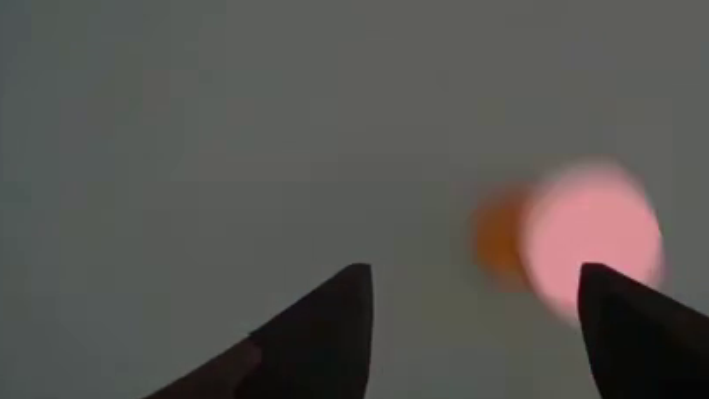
does the camera sit more than 4.4 in from the bottle located at 587,237
True or false? True.
Which of these is closer to the viewer: the spot at 89,398 or the spot at 640,270? The spot at 640,270.
Estimate depth: the spot at 567,138. 9.6 in.
How far apart, point to point, are the spot at 547,276 and the bottle located at 587,237? 0.8 in.
How far away does the spot at 547,276 sit from the point where this was shot? 7.0 in.
which one is more distant the spot at 270,347 or the spot at 202,61 The spot at 202,61.
Give me the range from the camera to the spot at 669,260. 9.8 in.
